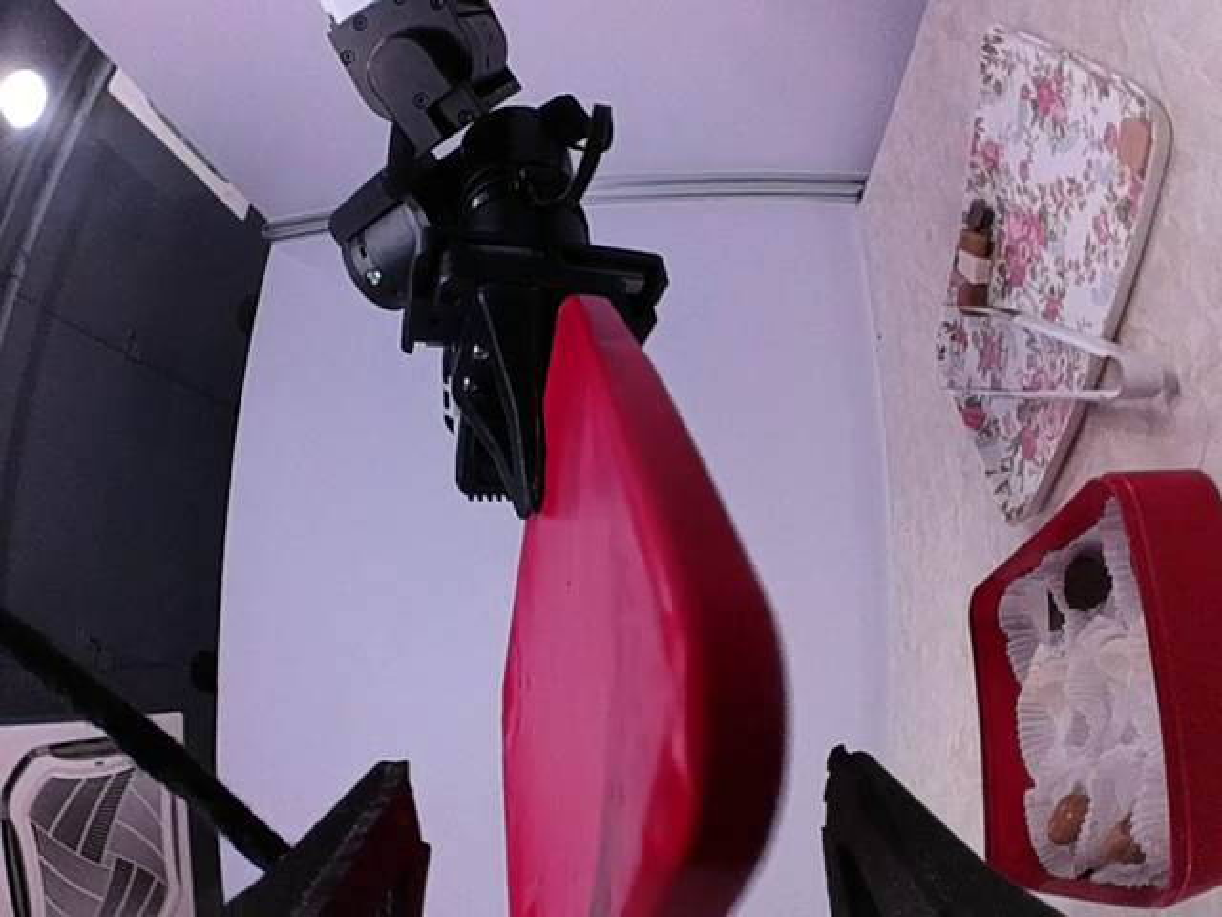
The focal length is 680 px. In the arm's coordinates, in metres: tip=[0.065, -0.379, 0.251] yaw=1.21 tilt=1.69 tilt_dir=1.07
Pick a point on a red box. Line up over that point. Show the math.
Red box: pixel (1173, 507)
Spot straight below the gripper: right of the image
Offset right in the image ≈ 0.146 m (as if seen from straight overhead; perspective puts the point's pixel left of the landing spot)
Offset up in the image ≈ 0.011 m
Image right, in the arm's axes = (cos(yaw), sin(yaw)) = (cos(1.21), sin(1.21)) = (0.353, 0.936)
Image up, in the arm's axes = (-sin(yaw), cos(yaw)) = (-0.936, 0.353)
Move = offset right * image right + offset up * image up = 0.146 * (0.353, 0.936) + 0.011 * (-0.936, 0.353) = (0.041, 0.141) m
Goal = tip + move = (0.065, -0.379) + (0.041, 0.141) = (0.106, -0.238) m
Length of the move = sqrt(0.041^2 + 0.141^2) = 0.147 m
Lined up to begin with (within 0.02 m)? 0.147 >= 0.02, so no
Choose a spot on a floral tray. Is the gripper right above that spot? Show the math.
Floral tray: pixel (1058, 167)
Spot straight below the gripper: right of the image
Offset right in the image ≈ 0.315 m (as if seen from straight overhead; perspective puts the point's pixel left of the landing spot)
Offset up in the image ≈ -0.139 m
Image right, in the arm's axes = (cos(yaw), sin(yaw)) = (cos(1.21), sin(1.21)) = (0.353, 0.936)
Image up, in the arm's axes = (-sin(yaw), cos(yaw)) = (-0.936, 0.353)
Move = offset right * image right + offset up * image up = 0.315 * (0.353, 0.936) + (-0.139) * (-0.936, 0.353) = (0.241, 0.246) m
Goal = tip + move = (0.065, -0.379) + (0.241, 0.246) = (0.306, -0.133) m
Length of the move = sqrt(0.241^2 + 0.246^2) = 0.344 m
Lined up (within 0.02 m)? 0.344 >= 0.02, so no
